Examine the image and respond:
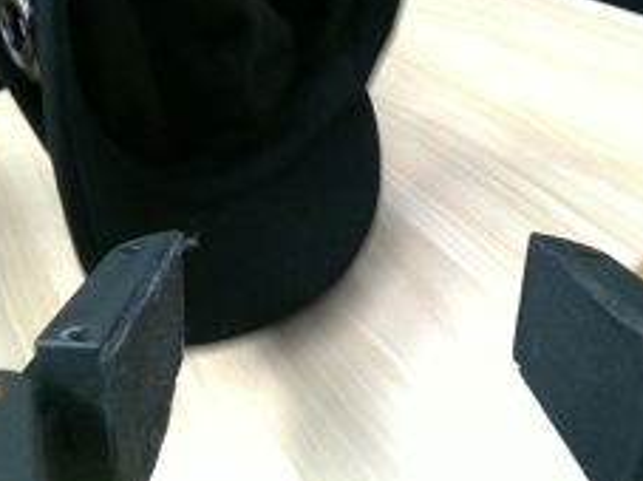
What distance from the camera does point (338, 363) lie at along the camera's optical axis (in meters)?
0.28

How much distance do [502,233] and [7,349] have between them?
266mm

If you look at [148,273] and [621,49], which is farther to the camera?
[621,49]

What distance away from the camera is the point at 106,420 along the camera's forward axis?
0.07 meters

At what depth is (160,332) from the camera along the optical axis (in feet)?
0.28

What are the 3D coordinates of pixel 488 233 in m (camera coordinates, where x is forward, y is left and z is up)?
(0.337, -0.090, 0.004)

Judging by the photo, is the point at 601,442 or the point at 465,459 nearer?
the point at 601,442

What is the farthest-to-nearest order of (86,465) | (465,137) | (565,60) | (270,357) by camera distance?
(565,60), (465,137), (270,357), (86,465)

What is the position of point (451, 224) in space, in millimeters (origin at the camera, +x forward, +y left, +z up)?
(345, -71, 9)

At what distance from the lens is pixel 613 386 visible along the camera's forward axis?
79 millimetres

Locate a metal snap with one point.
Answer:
(15, 26)

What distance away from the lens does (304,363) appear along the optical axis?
11.26 inches

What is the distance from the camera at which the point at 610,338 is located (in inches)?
3.13

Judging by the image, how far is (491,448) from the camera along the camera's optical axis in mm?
248

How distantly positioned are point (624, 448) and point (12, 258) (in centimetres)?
35.8

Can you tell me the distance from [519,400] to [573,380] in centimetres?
18.7

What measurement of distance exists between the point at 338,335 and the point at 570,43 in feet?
1.08

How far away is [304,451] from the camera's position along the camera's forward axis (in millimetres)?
254
